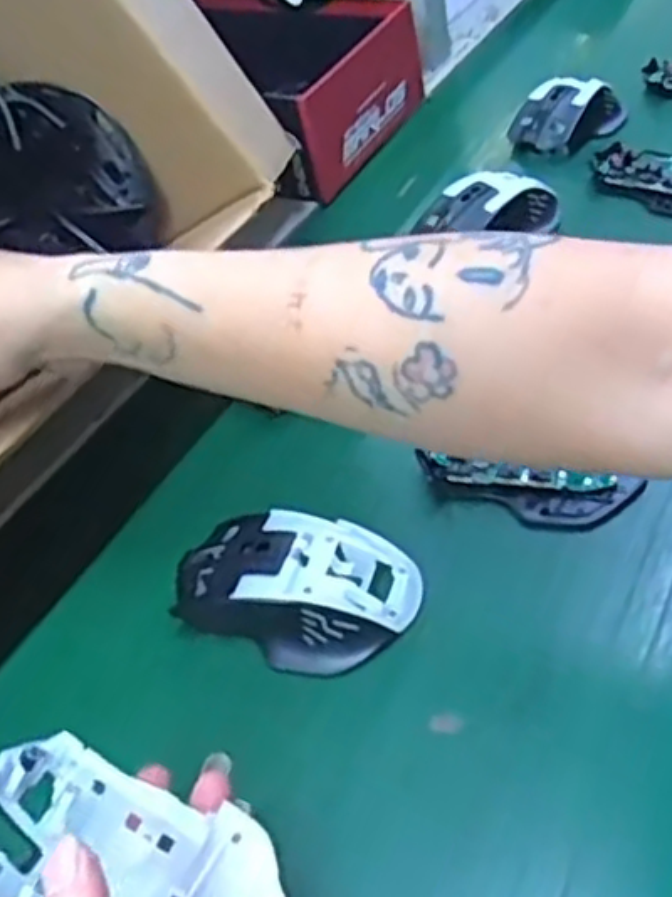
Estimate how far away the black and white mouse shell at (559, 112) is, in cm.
76.1
